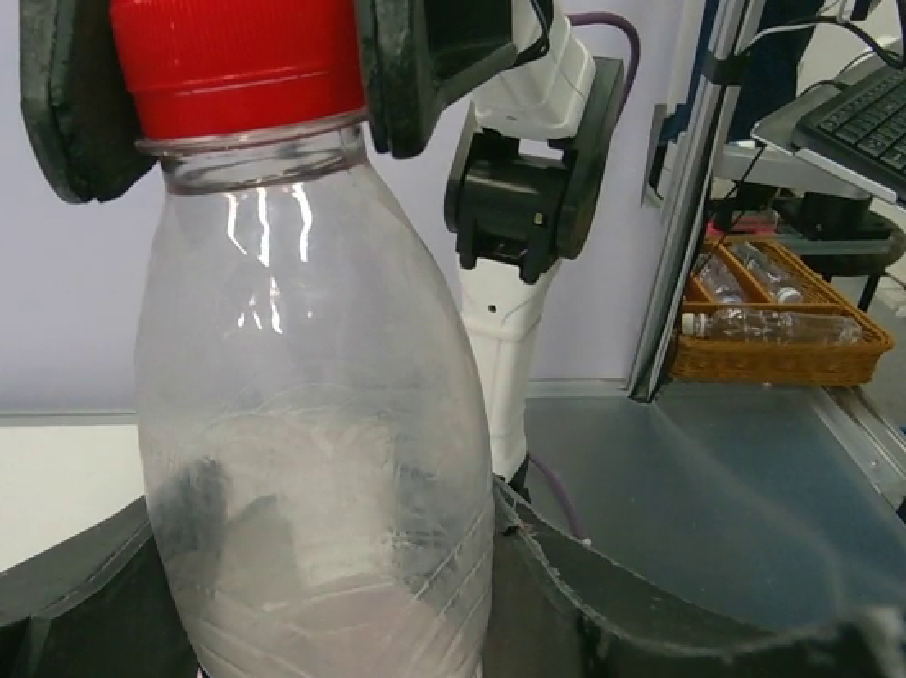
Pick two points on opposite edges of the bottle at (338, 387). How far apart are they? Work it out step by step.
Real size ~ 4.9 cm
Edge pixels: (136, 400), (478, 379)
Size in the image = sqrt((478 - 136)**2 + (400 - 379)**2) = 343 px
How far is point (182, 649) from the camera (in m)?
0.12
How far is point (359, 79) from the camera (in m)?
0.09
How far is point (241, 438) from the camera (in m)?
0.09
